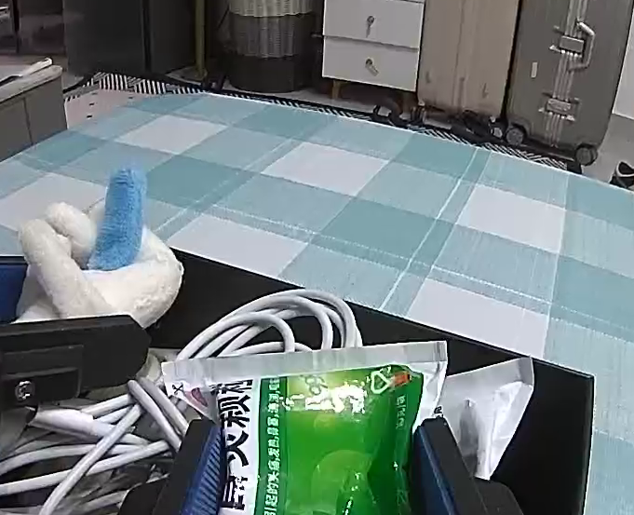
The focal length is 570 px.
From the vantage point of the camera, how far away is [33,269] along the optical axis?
137mm

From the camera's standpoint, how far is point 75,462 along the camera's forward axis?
124mm

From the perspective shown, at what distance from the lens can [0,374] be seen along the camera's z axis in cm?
10.0

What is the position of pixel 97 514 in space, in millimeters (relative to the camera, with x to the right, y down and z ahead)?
(-53, 61, 120)

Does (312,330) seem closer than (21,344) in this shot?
No

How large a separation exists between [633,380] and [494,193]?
0.661ft

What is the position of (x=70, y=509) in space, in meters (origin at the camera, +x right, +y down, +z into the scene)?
(-0.059, 0.059, 0.118)

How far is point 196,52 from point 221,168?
2.094 m

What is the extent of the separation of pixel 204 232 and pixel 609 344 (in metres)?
0.243

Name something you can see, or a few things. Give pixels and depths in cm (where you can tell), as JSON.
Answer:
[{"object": "coiled white cable", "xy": [105, 445]}, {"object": "plush toy", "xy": [96, 277], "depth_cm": 14.4}]

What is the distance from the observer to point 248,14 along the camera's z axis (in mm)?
1931

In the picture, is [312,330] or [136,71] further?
[136,71]

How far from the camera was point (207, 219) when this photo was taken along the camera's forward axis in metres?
0.357

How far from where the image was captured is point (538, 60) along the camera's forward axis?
5.329ft

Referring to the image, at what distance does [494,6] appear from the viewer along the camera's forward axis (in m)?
1.609

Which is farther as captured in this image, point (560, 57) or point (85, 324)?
point (560, 57)

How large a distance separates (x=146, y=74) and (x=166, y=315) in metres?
2.244

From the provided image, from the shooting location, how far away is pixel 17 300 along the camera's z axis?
14.8 centimetres
